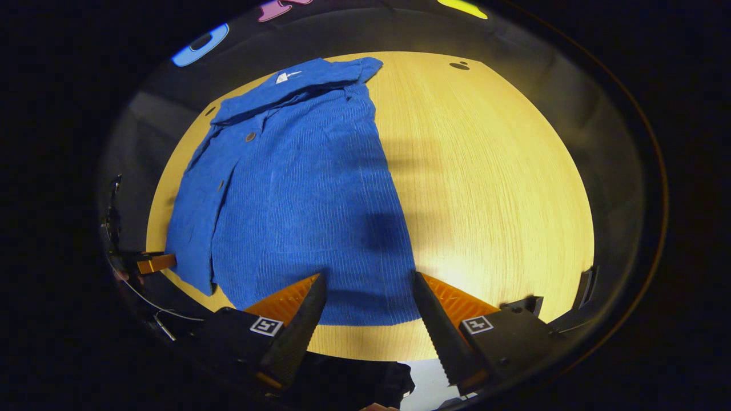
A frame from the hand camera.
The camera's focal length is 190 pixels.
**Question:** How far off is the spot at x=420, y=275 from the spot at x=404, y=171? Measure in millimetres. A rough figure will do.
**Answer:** I get 123 mm.

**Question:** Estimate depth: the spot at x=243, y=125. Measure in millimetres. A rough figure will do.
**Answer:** Its depth is about 265 mm.

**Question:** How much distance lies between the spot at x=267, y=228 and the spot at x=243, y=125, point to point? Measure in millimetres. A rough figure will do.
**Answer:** Best guess: 266 mm.

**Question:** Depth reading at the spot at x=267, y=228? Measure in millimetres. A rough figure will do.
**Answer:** Maybe 183 mm.

